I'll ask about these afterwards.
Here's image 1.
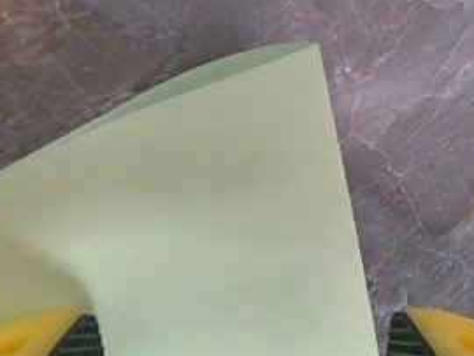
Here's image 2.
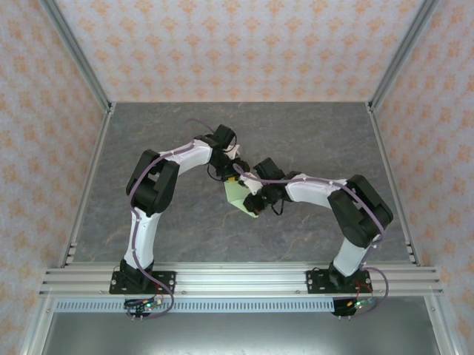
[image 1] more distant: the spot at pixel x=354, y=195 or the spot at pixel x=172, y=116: The spot at pixel x=354, y=195.
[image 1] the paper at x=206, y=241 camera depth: 10 cm.
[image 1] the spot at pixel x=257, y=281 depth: 11 cm.
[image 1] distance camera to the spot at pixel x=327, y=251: 11 cm.
